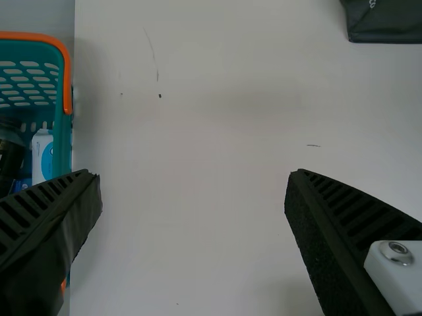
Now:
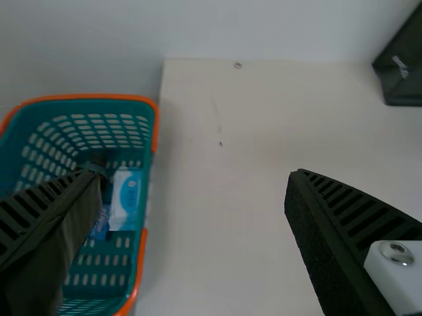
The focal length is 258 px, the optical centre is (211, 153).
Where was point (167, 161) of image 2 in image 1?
[93, 122]
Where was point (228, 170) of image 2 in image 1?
[170, 128]
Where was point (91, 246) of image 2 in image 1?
hidden
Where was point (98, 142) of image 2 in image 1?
[2, 100]
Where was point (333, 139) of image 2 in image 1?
[291, 84]
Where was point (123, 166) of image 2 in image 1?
[44, 128]
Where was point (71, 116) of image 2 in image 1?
out of view
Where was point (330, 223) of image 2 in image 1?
on the gripper
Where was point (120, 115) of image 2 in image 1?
[21, 63]
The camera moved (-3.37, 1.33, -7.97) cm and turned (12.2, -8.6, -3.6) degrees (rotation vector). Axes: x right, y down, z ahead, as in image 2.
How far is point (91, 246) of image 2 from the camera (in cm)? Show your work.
Match in image 1: hidden, so can't triangulate
Depth ≈ 53.5 cm
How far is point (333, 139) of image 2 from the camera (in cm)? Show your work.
Match in image 1: (291, 84)
Lens distortion: small
Without the rotation = (291, 84) rotated by (-12.2, 8.6, 3.6) degrees = (335, 145)
Parallax in y = 145 - 139 = 6 px, too small to triangulate
Depth ≈ 50.7 cm
